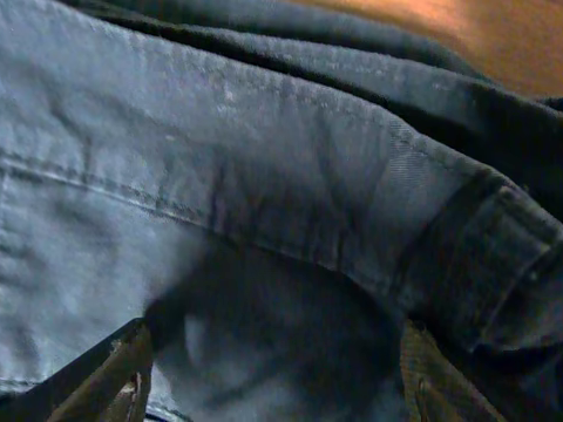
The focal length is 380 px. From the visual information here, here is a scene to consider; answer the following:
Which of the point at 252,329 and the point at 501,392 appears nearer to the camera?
the point at 501,392

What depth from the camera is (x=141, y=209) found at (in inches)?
4.04

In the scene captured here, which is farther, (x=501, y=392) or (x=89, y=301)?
(x=89, y=301)

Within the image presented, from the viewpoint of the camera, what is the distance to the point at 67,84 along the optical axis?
99 millimetres

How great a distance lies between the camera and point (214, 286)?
10.3 centimetres

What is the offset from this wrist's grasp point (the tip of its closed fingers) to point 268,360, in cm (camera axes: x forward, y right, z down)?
(0.7, -0.2, 0.6)

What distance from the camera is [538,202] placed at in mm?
99

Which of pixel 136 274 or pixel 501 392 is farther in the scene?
pixel 136 274

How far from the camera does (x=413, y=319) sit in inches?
3.76

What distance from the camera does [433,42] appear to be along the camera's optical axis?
0.100 metres

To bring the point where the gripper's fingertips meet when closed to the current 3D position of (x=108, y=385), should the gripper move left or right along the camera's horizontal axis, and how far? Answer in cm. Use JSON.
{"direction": "left", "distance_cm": 3.1}

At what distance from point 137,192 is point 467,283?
0.086 metres

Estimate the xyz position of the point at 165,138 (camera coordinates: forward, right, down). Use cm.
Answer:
(10.1, -3.1, -1.9)

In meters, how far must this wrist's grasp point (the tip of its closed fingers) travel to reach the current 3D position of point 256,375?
0.013

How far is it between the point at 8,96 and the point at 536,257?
0.444ft

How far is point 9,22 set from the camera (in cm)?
9.6

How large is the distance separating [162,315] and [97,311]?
0.018 meters

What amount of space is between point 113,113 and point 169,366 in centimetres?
7.0

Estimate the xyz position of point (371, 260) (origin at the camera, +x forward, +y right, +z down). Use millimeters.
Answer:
(100, 23, 13)

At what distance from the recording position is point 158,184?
0.334ft

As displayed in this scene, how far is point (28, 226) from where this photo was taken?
4.08 inches

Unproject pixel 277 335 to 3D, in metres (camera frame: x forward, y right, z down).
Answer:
(0.102, -0.001, 0.033)

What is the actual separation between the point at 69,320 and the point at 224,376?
0.151 ft

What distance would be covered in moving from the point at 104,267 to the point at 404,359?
0.082 metres
